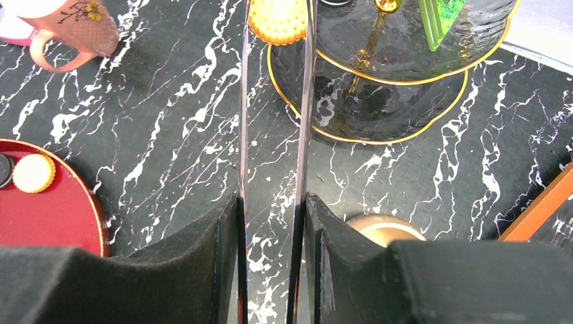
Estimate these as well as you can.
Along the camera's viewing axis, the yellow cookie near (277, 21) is 192 mm out.
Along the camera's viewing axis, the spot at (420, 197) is 349 mm out.
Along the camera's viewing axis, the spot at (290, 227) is 349 mm out.
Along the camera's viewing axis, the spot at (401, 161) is 357 mm out.
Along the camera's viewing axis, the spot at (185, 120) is 377 mm out.
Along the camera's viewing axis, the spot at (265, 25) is 193 mm out.
